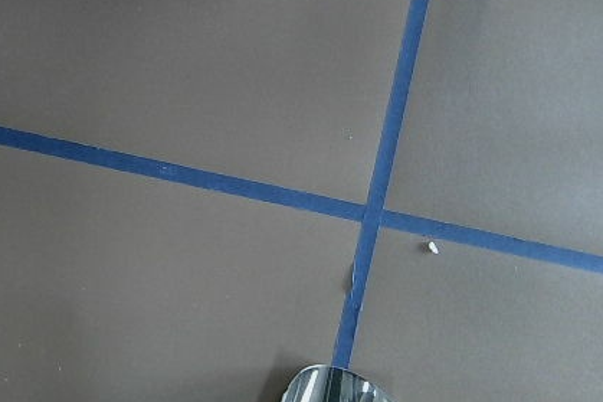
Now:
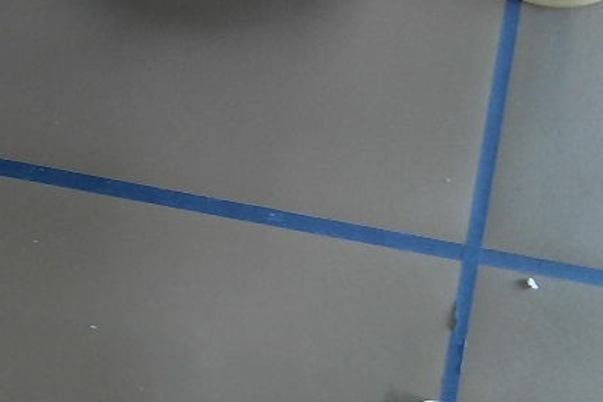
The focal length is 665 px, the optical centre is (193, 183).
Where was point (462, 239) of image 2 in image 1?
[363, 200]
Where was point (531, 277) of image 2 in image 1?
[433, 241]
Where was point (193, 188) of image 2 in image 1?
[82, 137]
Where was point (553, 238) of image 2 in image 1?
[458, 202]
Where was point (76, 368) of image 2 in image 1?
out of view
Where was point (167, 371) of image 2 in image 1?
[49, 326]
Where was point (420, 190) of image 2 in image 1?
[322, 148]
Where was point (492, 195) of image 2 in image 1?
[397, 155]
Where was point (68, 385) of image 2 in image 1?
out of view
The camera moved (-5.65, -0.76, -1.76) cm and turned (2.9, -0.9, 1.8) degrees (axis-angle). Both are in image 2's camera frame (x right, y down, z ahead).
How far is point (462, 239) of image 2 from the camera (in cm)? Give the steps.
Same point in image 1: (363, 200)
Lens distortion: small
Without the rotation = (363, 200) rotated by (-2.9, 0.9, -1.8) degrees = (376, 228)
Disparity in x = 376 - 462 = -86 px
Pixels from centre = 376 - 193 = 183 px
Depth = (focal length × move right - pixels from centre × move ahead) / disparity = (665 × (-5.65) - 183 × (-1.76)) / (-86) = (-3757.25 - (-322.08)) / (-86) = -3435.17 / (-86) = 39.9 cm
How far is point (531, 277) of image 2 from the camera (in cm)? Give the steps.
Same point in image 1: (433, 241)
Lens distortion: small
Without the rotation = (433, 241) rotated by (-2.9, 0.9, -1.8) degrees = (448, 268)
Disparity in x = 448 - 531 = -83 px
Pixels from centre = 448 - 193 = 255 px
Depth = (focal length × move right - pixels from centre × move ahead) / disparity = (665 × (-5.65) - 255 × (-1.76)) / (-83) = (-3757.25 - (-448.8)) / (-83) = -3308.45 / (-83) = 39.9 cm
